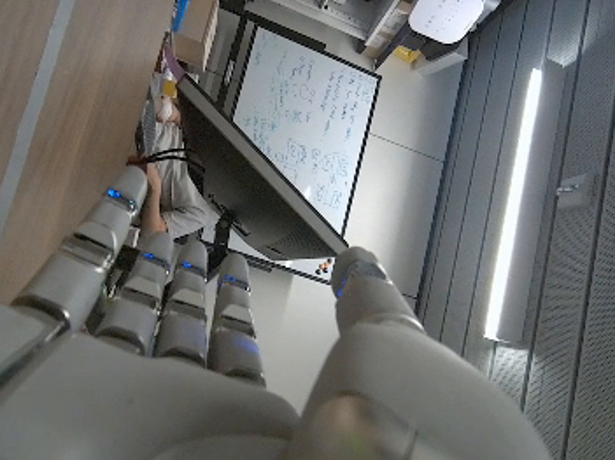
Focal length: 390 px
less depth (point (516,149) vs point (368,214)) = point (516,149)
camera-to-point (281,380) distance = 2.3m
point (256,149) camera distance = 0.6m
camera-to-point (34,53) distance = 0.2m
